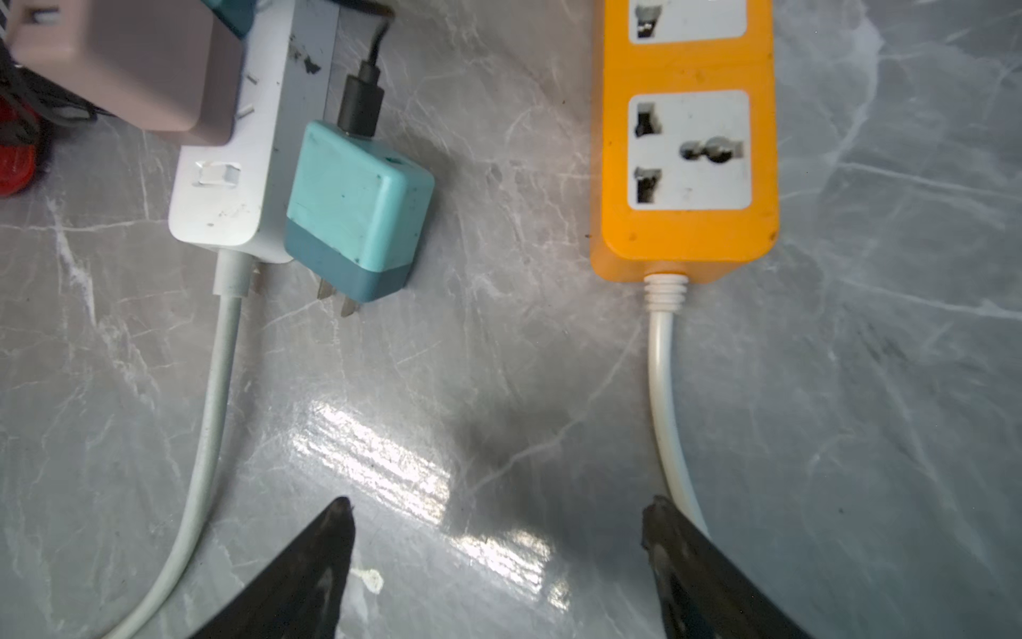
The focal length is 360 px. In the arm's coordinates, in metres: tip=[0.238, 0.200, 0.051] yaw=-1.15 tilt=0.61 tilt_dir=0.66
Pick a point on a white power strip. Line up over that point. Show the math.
White power strip: pixel (232, 180)
Where the gripper would land: (518, 472)
Gap right in the image: about -0.105 m
Gap up in the image: about 0.100 m
Image right, in the arm's axes = (cos(yaw), sin(yaw)) = (cos(-1.15), sin(-1.15)) = (0.408, -0.913)
Image up, in the arm's axes = (-sin(yaw), cos(yaw)) = (0.913, 0.408)
Move = gap right * image right + gap up * image up = -0.105 * (0.408, -0.913) + 0.100 * (0.913, 0.408) = (0.048, 0.137) m
Goal = tip + move = (0.238, 0.200) + (0.048, 0.137) = (0.286, 0.337) m
Length of the move = sqrt(0.048^2 + 0.137^2) = 0.145 m
Already lined up (within 0.02 m)? 0.145 >= 0.02, so no
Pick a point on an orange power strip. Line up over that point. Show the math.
Orange power strip: pixel (686, 205)
Where the gripper would land: (518, 472)
Gap right in the image: about 0.052 m
Gap up in the image: about 0.082 m
Image right, in the arm's axes = (cos(yaw), sin(yaw)) = (cos(-1.15), sin(-1.15)) = (0.408, -0.913)
Image up, in the arm's axes = (-sin(yaw), cos(yaw)) = (0.913, 0.408)
Move = gap right * image right + gap up * image up = 0.052 * (0.408, -0.913) + 0.082 * (0.913, 0.408) = (0.096, -0.014) m
Goal = tip + move = (0.238, 0.200) + (0.096, -0.014) = (0.334, 0.186) m
Length of the move = sqrt(0.096^2 + (-0.014)^2) = 0.097 m
Already lined up (within 0.02 m)? 0.097 >= 0.02, so no
